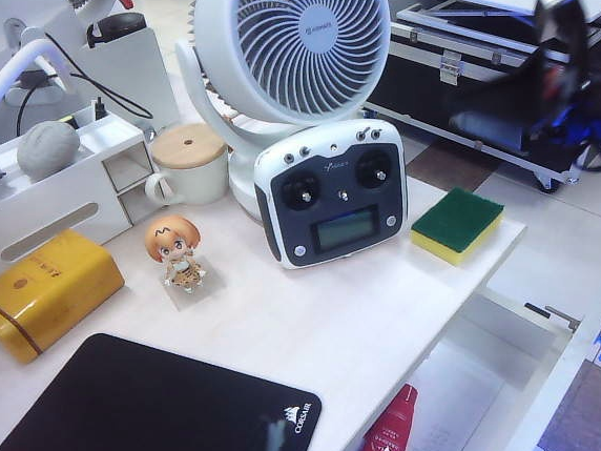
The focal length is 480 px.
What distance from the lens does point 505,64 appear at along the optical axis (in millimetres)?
1586

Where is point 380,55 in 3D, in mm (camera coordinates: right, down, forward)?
(91, -192, 541)

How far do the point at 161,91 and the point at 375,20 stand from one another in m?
0.438

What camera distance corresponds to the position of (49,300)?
0.517 metres

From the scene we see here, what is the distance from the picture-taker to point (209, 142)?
67.1 cm

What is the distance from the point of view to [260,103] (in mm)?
499

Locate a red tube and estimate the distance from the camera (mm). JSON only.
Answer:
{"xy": [389, 443], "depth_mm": 554}

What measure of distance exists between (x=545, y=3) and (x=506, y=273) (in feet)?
4.249

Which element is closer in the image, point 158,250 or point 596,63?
point 158,250

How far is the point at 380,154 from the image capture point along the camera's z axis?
0.531 metres

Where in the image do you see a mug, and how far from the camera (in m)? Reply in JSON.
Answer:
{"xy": [190, 166], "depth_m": 0.642}

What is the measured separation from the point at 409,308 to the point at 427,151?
1670mm

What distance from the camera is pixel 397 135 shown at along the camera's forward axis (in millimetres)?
536

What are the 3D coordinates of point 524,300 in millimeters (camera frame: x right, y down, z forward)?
(705, 235, 1470)

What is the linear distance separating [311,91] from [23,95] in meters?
0.410

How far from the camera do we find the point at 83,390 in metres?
0.488

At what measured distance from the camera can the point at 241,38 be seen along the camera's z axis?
1.536 ft

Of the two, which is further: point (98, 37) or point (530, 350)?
point (98, 37)

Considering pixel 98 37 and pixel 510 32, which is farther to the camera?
pixel 510 32
